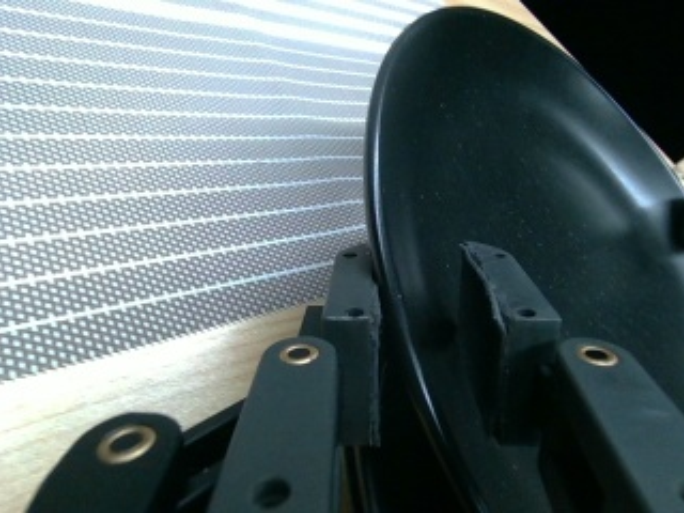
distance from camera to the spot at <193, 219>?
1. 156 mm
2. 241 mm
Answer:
1.
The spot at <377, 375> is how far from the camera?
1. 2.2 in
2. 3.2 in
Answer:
2.
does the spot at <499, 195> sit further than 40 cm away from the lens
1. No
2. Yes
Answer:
1.
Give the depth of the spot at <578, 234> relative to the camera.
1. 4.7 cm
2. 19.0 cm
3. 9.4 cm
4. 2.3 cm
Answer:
2.
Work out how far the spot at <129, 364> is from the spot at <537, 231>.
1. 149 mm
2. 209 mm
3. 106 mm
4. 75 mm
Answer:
1.
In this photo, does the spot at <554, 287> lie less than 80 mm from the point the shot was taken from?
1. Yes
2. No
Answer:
2.
